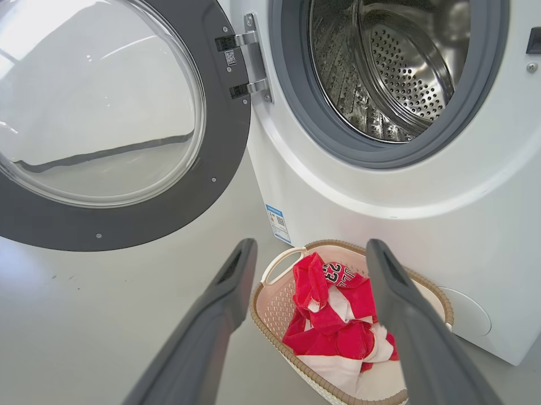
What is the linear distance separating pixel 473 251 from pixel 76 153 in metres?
0.60

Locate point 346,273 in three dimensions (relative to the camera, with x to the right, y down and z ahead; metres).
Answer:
(0.124, 0.117, 0.437)

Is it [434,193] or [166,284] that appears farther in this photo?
[166,284]

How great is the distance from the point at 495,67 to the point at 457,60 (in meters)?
0.40

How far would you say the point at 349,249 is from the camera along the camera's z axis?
0.53m

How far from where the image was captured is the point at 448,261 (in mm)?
378

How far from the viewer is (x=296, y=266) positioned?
1.627 feet

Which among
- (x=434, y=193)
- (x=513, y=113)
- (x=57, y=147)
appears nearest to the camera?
(x=513, y=113)

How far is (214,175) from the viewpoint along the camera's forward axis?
0.56 m

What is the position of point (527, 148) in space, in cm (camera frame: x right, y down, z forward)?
(25.8, -5.7, 25.2)

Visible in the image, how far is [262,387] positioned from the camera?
482mm

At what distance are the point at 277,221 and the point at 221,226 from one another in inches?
12.03

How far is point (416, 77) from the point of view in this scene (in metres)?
0.66

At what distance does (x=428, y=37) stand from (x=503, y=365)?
0.68 m

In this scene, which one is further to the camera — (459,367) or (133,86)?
(133,86)

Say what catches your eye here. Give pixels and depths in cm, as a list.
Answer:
- bare steel drum (393, 73): 70.0 cm
- door hinge (255, 66): 51.3 cm

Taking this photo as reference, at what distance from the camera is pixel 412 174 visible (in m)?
0.38

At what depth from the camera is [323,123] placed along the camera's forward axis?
1.654ft
